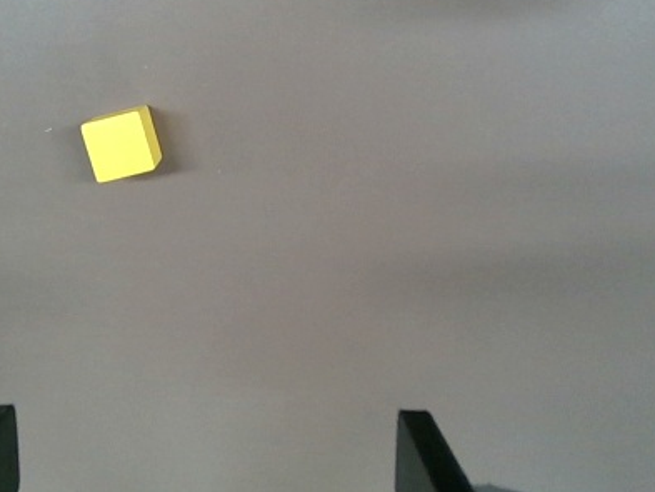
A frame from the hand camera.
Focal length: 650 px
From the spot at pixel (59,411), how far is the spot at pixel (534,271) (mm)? 472 mm.
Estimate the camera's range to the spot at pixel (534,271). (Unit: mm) 614 mm.
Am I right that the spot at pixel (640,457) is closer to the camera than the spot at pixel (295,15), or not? Nope.
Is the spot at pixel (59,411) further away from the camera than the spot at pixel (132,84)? Yep.
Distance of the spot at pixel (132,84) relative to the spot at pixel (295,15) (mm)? 150 mm.
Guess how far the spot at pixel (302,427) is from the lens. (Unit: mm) 649 mm.
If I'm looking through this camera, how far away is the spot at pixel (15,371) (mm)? 605 mm.
